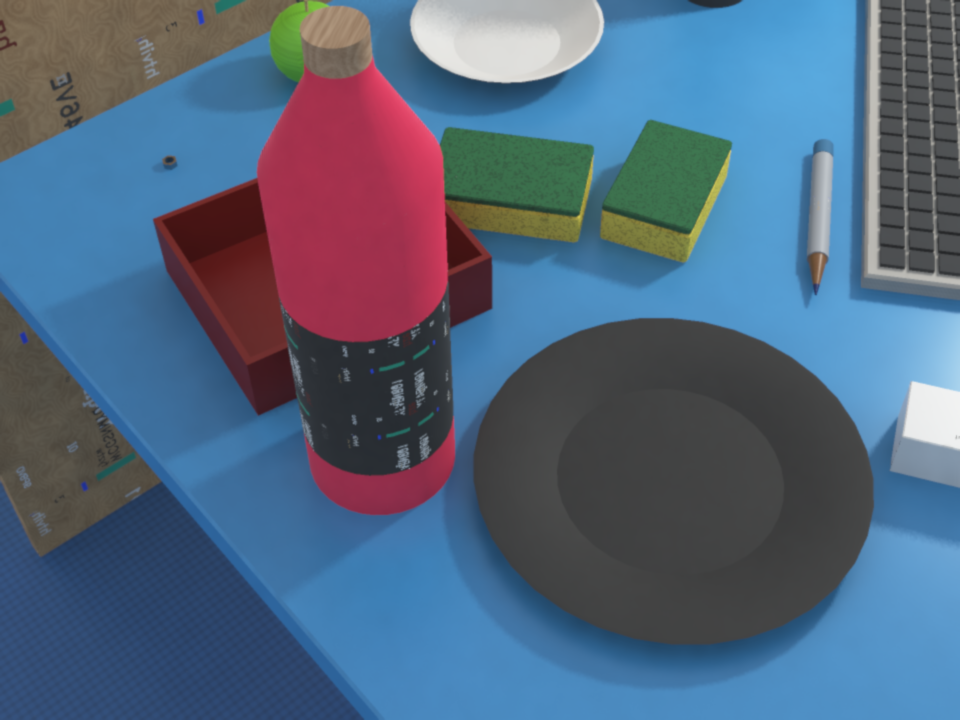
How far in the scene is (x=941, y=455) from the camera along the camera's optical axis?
78.8 cm

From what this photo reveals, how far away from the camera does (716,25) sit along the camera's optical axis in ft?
3.58

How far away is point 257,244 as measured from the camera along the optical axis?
0.94m

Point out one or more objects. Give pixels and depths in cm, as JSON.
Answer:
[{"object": "marker", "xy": [820, 210], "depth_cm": 93.6}]

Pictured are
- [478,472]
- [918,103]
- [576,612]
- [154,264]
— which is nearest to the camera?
[576,612]

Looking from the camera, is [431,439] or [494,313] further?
[494,313]

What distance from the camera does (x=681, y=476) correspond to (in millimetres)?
808

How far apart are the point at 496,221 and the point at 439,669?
33.1cm

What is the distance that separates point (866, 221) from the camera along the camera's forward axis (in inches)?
36.62

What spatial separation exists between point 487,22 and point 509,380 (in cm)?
37.7

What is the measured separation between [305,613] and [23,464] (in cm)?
86.1

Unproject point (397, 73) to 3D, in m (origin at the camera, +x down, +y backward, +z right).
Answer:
(-0.221, -1.058, -0.064)

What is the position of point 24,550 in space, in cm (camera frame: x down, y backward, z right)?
(22.8, -163.6, -54.4)

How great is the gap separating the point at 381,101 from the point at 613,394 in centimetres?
30.3

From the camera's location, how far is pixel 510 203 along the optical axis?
0.92 meters

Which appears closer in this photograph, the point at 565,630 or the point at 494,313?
the point at 565,630

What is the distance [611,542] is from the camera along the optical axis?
77.9 cm

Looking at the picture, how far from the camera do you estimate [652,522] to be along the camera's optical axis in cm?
78.7
